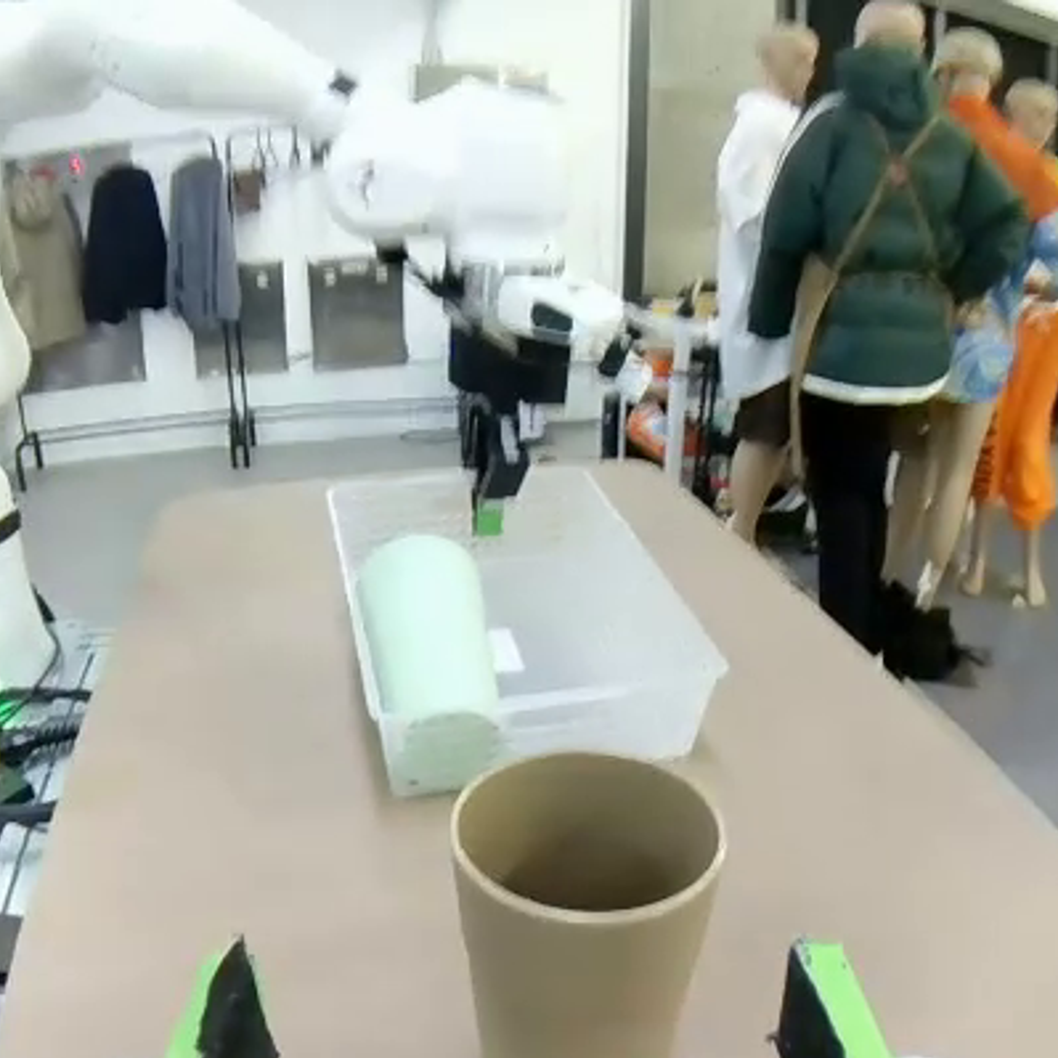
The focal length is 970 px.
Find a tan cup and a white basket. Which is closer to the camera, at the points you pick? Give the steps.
Tan cup: at (589, 855), depth ≈ 34.3 cm
White basket: at (600, 608), depth ≈ 73.8 cm
Depths: 34.3 < 73.8
Closer: tan cup
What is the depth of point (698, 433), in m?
3.019
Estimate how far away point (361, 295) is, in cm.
380.3
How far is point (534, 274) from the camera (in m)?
0.619
